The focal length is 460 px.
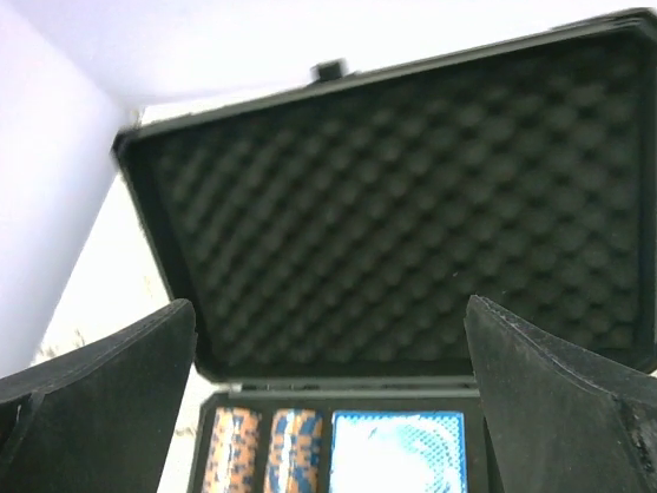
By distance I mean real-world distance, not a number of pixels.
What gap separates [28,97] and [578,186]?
2.055ft

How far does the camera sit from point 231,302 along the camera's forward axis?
1.214ft

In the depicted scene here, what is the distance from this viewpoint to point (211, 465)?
33.7 centimetres

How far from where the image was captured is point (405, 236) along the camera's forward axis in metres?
0.305

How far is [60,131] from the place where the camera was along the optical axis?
619mm

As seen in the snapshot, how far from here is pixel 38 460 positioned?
7.5cm

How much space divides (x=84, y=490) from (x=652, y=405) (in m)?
0.097

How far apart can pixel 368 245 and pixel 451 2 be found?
0.887ft

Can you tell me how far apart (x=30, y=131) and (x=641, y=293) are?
664mm

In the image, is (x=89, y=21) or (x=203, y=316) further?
(x=89, y=21)

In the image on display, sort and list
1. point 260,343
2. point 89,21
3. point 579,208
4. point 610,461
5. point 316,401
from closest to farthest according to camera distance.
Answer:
point 610,461 < point 579,208 < point 316,401 < point 260,343 < point 89,21

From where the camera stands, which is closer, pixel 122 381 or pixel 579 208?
pixel 122 381

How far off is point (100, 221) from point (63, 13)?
0.821 feet

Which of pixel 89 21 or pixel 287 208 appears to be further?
pixel 89 21

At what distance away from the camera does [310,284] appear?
1.123 ft

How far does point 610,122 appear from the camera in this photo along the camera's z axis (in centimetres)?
24.0

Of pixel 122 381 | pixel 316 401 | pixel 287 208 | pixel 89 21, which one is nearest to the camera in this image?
pixel 122 381

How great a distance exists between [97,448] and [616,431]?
0.092 metres

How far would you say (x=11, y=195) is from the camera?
0.565 meters

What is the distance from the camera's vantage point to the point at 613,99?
0.770 ft

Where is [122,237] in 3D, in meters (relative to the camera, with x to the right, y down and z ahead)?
(-0.256, -0.011, 0.583)

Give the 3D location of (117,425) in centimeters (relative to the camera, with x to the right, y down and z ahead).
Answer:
(-4.5, 3.8, 9.9)

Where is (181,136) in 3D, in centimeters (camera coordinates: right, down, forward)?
(-10.1, -7.5, 32.1)
